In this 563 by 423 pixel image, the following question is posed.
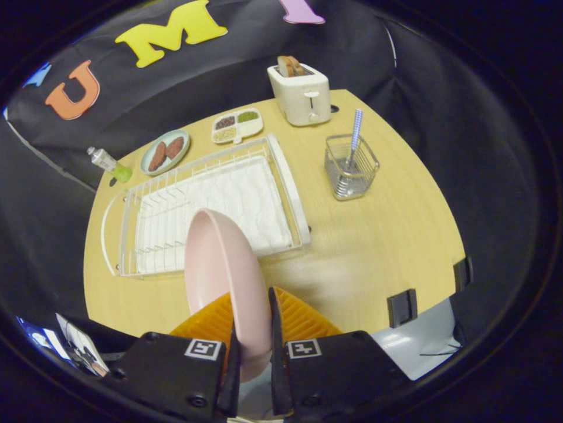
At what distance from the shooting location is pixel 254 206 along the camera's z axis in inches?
14.48

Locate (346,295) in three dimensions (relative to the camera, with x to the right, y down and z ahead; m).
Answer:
(0.114, 0.158, 0.272)

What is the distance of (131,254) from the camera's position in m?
0.357

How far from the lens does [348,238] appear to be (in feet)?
1.048

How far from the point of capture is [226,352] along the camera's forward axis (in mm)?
58

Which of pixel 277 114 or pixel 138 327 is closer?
pixel 138 327

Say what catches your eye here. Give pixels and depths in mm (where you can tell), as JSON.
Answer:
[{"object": "white toaster", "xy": [302, 91], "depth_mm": 348}, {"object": "small bottle", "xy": [109, 164], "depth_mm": 394}, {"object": "spoon", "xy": [355, 136], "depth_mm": 284}, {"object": "white wire dish rack", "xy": [211, 205]}, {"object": "pink plate", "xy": [223, 267]}, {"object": "wire basket", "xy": [349, 166]}]

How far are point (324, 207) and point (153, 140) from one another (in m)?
0.746

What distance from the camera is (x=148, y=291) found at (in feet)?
1.042

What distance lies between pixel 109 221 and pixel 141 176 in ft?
0.676

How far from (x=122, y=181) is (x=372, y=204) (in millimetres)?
754

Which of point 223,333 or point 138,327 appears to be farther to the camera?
point 138,327

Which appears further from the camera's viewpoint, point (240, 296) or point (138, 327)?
point (138, 327)

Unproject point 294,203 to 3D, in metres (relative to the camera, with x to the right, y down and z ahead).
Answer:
(0.018, -0.012, 0.250)

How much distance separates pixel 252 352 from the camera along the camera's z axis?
0.070 m

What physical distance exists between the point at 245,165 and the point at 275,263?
0.256m

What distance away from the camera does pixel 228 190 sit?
1.299 ft

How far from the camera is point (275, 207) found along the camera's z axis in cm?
36.2
